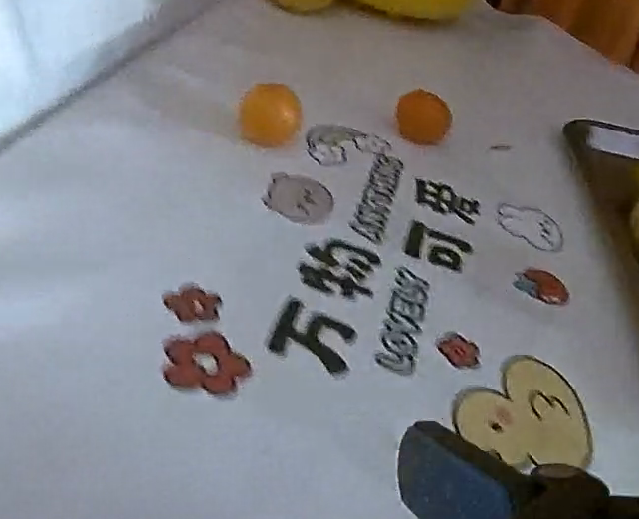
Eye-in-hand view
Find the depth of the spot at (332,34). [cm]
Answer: 55.0 cm, roughly.
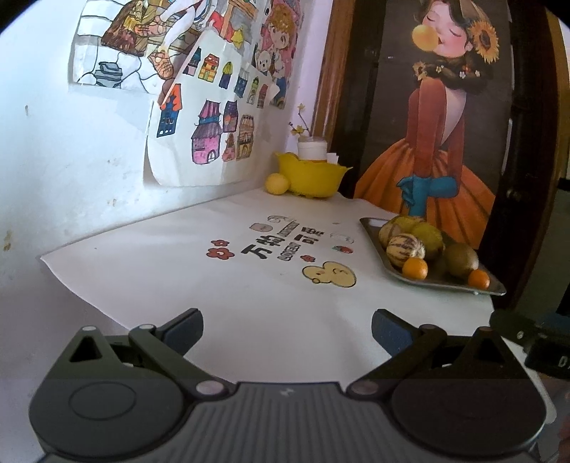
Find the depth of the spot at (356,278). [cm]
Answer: 29.4 cm, roughly.
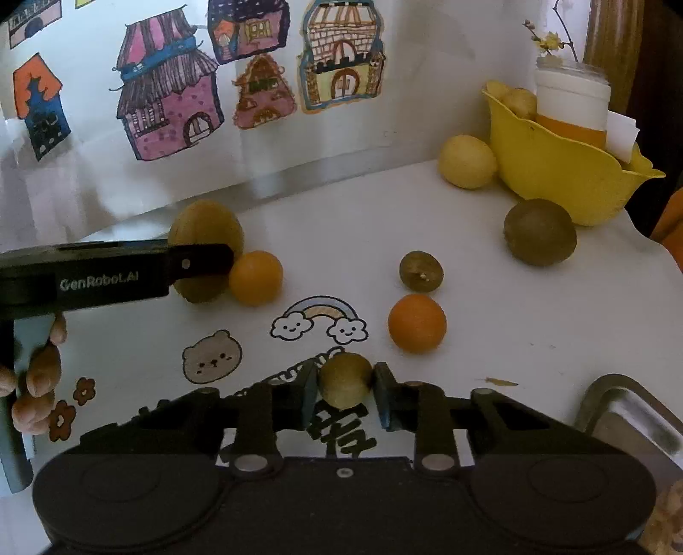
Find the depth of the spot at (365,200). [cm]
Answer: 28.0 cm, roughly.
